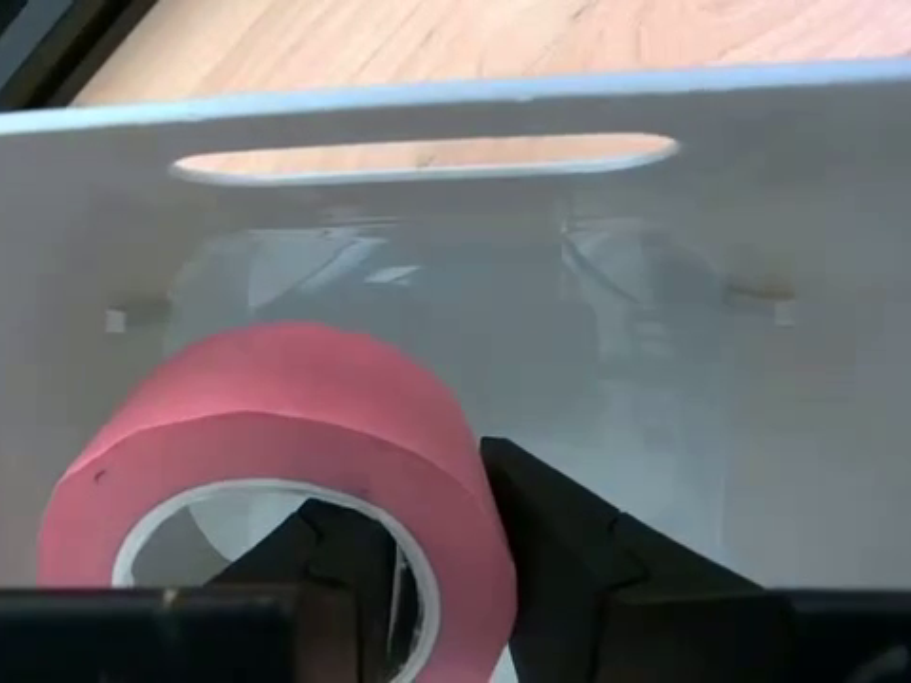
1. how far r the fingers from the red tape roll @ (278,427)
Approximately 4.4 cm.
